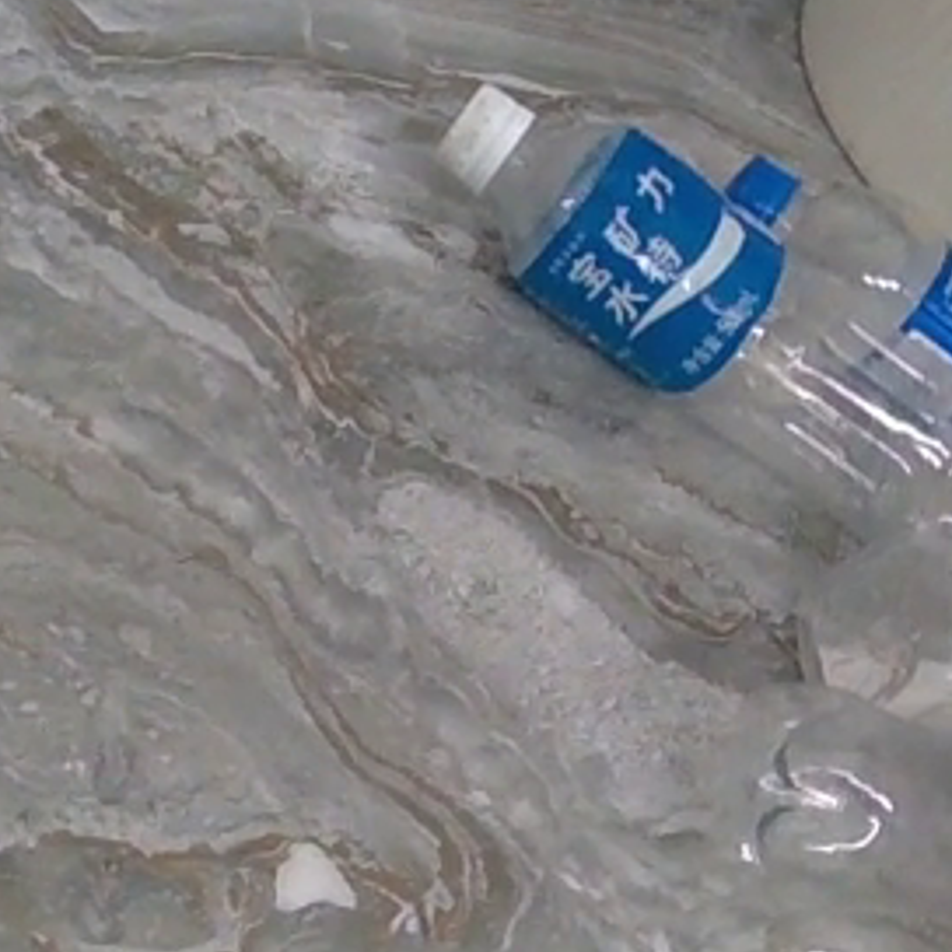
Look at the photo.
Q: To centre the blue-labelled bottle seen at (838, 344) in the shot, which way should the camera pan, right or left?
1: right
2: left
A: 1
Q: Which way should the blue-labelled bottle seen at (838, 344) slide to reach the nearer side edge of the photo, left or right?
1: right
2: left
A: 1
